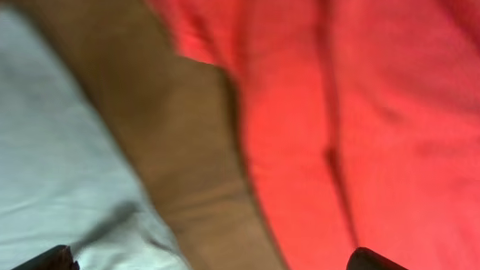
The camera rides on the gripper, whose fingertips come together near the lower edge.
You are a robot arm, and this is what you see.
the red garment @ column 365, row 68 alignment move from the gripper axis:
Right by 94 mm, up by 44 mm
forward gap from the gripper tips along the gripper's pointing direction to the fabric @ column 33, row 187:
105 mm
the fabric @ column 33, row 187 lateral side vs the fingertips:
Left
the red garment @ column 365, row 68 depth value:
178 mm
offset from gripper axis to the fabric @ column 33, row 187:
Left by 126 mm, down by 36 mm
